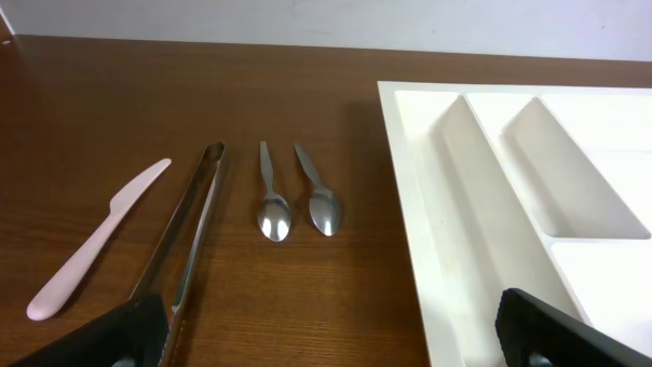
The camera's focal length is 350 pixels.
How far away does the pale plastic knife at (x=97, y=239) sit from the point where this was shot?
1) 102 mm
2) 283 mm
3) 170 mm
4) 470 mm
2
Which sits in front relative to the camera, point (x=240, y=223) or point (x=336, y=132)?
1) point (x=336, y=132)
2) point (x=240, y=223)
2
From this vantage point, how far off is point (x=415, y=151)?
1) 765 mm
2) 378 mm
3) 1546 mm
4) 187 mm
2
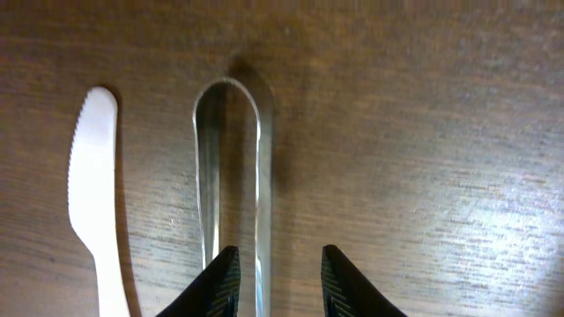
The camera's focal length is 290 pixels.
How far away does point (x=516, y=235) sit from the point where this was shot?
1) 109 mm
2) 174 mm
1
Which sits in front relative to the camera, the white knife at (x=92, y=184) or point (x=223, y=295)?
1) the white knife at (x=92, y=184)
2) point (x=223, y=295)
2
From this vantage point, how far off is point (x=117, y=240)?
1) 141 mm
2) 32 mm
3) 67 mm
4) 297 mm
1
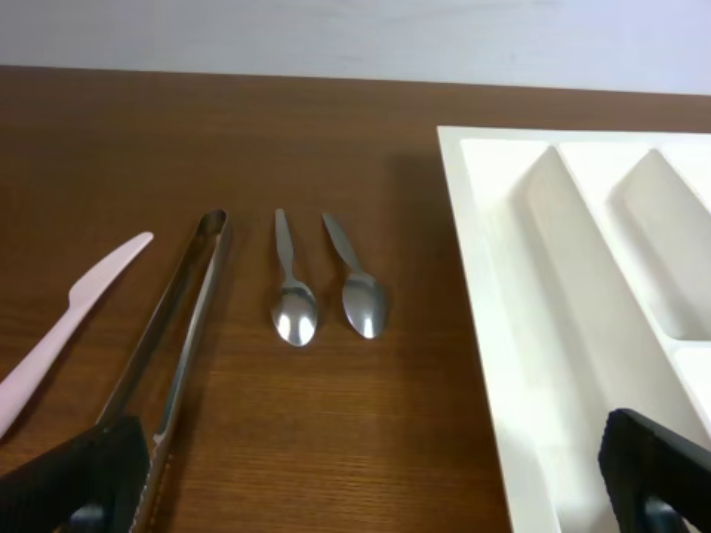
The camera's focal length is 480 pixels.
How far away does the pink plastic knife at (x=51, y=348) sit from the point where this was shot?
1) 78 mm
2) 284 mm
3) 41 mm
4) 149 mm
2
Which sits in front relative to the camera, point (x=64, y=150) or point (x=138, y=379)?
1) point (x=64, y=150)
2) point (x=138, y=379)
2
From this vantage point, how far off is point (x=163, y=396)?
1) 137 mm
2) 264 mm
3) 980 mm
4) 509 mm
2
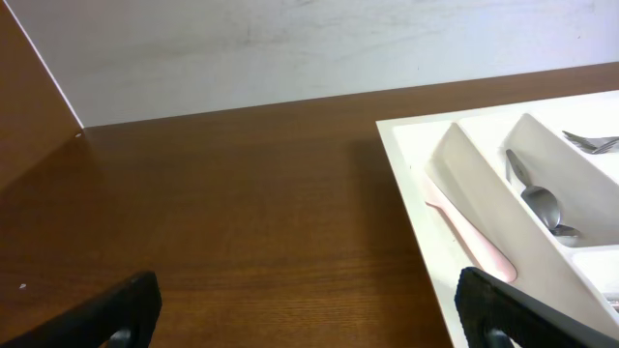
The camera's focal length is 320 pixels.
How far away does the knife at (x=464, y=232) sit from the point where this was shot?
1) 300 mm
2) 212 mm
1
Which sits in front relative to the camera, point (x=248, y=331) or point (x=459, y=313)?
1) point (x=459, y=313)
2) point (x=248, y=331)
1
From this vantage point, how far off is point (x=220, y=271)?
1) 72 mm
2) 633 mm
3) 148 mm
4) 306 mm
4
